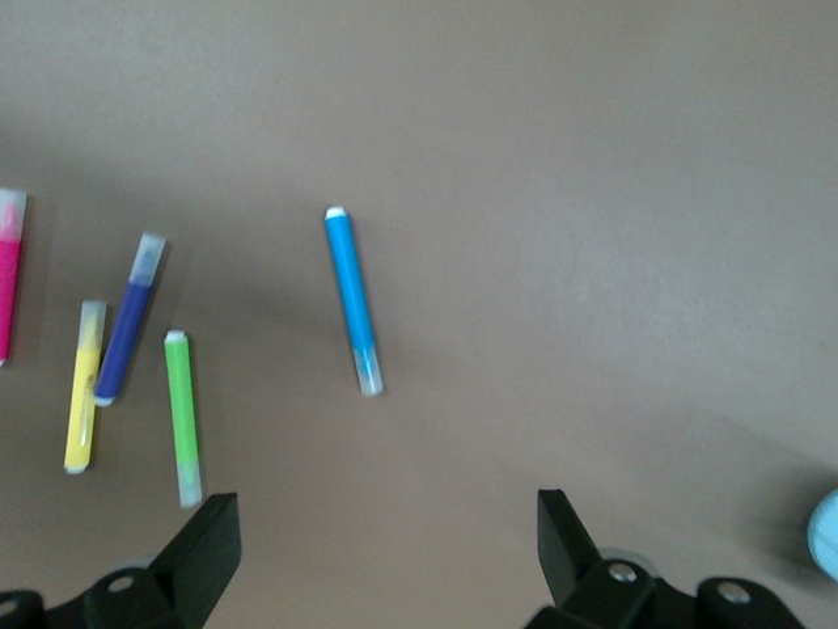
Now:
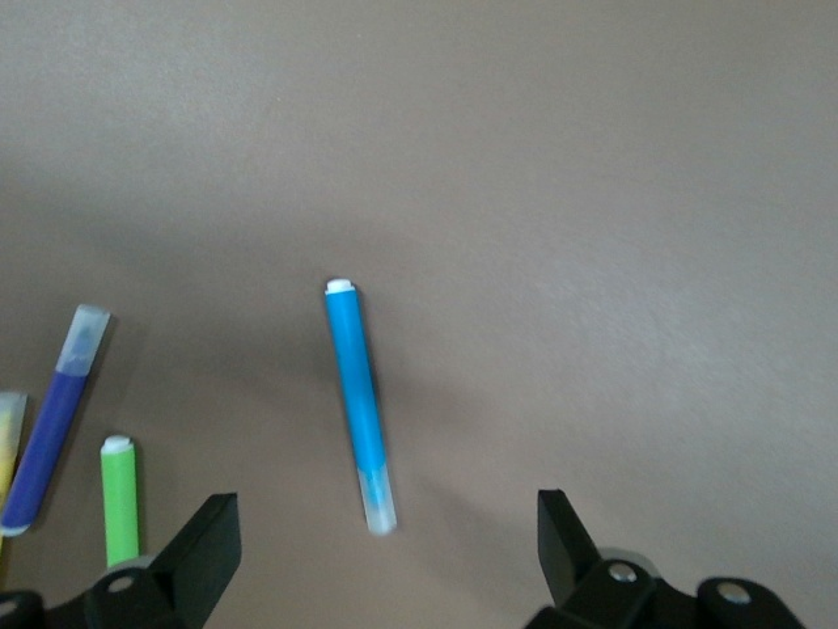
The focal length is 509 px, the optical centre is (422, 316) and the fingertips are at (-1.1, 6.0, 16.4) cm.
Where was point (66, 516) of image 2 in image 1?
[140, 391]
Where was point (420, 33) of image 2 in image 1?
[390, 18]
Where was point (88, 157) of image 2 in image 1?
[142, 122]
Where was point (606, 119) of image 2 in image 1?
[529, 81]
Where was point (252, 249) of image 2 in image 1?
[269, 187]
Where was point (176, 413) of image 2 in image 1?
[217, 313]
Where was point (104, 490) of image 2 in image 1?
[167, 372]
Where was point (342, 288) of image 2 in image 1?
[337, 214]
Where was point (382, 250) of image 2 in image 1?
[367, 185]
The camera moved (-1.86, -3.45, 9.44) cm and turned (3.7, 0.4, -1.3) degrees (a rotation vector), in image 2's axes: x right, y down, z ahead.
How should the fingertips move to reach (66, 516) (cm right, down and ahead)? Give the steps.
Match in image 1: (140, 391)
Lens distortion: small
With the camera's turn undone = (140, 391) rotated by (-3.7, -0.4, 1.3) degrees = (130, 419)
Disparity in y = 419 − 516 = -97 px
Pixels from centre = 419 − 316 = 103 px
Depth = (focal length × move down − pixels from centre × move ahead) ÷ disparity = (509 × (-3.45) − 103 × 9.44) ÷ (-97) = (-1756.05 − 972.32) ÷ (-97) = -2728.37 ÷ (-97) = 28.1 cm
Right of the camera ≈ -19.9 cm
Down from the camera ≈ 11.2 cm
Offset = (right, down, depth) − fingertips = (-19.9, 11.2, 28.1) − (-1.1, 6.0, 16.4) = (-18.8, 5.2, 11.7) cm
If I closed now, would that point be between the fingertips? no
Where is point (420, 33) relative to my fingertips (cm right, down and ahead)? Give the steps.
Match in image 1: (390, 18)
Lens distortion: small
With the camera's turn undone = (390, 18) rotated by (-3.7, -0.4, 1.3) degrees = (394, 60)
Disparity in y = 60 − 33 = 27 px
Pixels from centre = 60 − 316 = -256 px
Depth = (focal length × move down − pixels from centre × move ahead) ÷ disparity = (509 × (-3.45) − (-256) × 9.44) ÷ 27 = (-1756.05 − (-2416.64)) ÷ 27 = 660.59 ÷ 27 = 24.5 cm
Right of the camera = (x − centre x) × depth ÷ focal length = (420 − 422) × 24.5 ÷ 509 = -0.1 cm
Down from the camera = (y − centre y) × depth ÷ focal length = (33 − 316) × 24.5 ÷ 509 = -13.6 cm
Offset = (right, down, depth) − fingertips = (-0.1, -13.6, 24.5) − (-1.1, 6.0, 16.4) = (1.0, -19.6, 8.1) cm
If I closed now, would that point be between the fingertips? no
